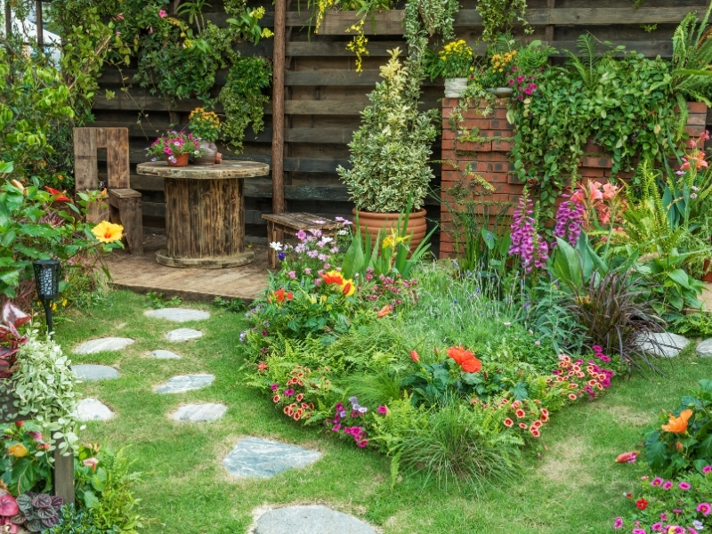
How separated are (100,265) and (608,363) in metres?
4.05

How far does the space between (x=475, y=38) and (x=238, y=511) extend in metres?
4.97

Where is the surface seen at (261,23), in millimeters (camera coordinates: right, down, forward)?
(-907, -2329, 7691)

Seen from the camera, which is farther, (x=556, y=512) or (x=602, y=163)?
(x=602, y=163)

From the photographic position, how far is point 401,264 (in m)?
5.26

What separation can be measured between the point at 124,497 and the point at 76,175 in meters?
4.64

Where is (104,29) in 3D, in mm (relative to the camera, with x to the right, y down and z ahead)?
(-2295, -2165, 7340)

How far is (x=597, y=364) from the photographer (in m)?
4.31

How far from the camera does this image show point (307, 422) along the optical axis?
3.79 metres

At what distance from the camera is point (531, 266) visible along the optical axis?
5055 mm

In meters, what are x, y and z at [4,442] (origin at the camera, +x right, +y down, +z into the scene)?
(-1.18, 0.59, 2.70)

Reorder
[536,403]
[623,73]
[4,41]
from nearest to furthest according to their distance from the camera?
[536,403], [623,73], [4,41]

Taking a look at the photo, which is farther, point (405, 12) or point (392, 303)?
point (405, 12)

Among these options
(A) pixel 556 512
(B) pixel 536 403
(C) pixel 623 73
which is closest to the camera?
(A) pixel 556 512

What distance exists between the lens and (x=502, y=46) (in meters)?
6.57

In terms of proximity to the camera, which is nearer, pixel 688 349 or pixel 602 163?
pixel 688 349

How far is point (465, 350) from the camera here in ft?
13.5

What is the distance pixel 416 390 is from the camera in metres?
3.82

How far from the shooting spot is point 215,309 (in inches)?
230

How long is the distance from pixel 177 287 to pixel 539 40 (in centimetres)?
351

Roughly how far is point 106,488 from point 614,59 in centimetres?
533

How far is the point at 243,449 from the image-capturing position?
12.0ft

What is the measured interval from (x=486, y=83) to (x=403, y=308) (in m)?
2.51
